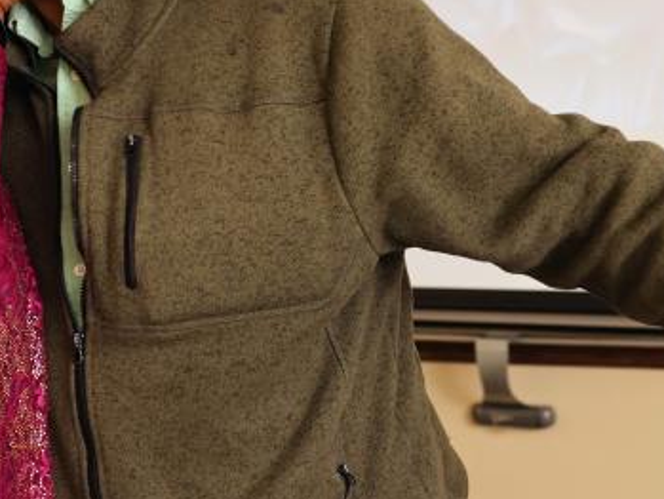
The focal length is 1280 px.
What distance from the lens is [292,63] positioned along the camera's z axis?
1.20m

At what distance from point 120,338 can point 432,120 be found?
0.35 metres

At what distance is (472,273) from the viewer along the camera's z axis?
2750 mm

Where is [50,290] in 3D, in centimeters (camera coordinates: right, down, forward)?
(-28, 4, 126)

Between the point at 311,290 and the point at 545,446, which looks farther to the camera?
the point at 545,446

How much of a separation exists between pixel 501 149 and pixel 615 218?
121mm

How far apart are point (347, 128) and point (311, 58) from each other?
82 mm

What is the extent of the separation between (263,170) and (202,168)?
0.06m

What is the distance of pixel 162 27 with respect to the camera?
122 centimetres

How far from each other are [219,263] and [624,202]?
37 cm

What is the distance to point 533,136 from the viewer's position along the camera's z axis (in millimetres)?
1183

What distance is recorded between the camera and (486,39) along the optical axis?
2.69 metres

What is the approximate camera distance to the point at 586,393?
275 centimetres

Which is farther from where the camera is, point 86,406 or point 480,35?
point 480,35

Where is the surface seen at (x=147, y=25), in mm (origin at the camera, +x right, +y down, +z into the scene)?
(-177, -214, 1209)

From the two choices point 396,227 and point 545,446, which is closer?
point 396,227

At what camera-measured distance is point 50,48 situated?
124 cm

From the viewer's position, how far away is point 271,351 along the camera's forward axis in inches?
47.2

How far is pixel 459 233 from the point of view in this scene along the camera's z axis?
121 cm

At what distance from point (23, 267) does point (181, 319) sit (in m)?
0.17

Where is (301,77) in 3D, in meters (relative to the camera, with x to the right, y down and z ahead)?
(-0.03, -0.16, 1.20)
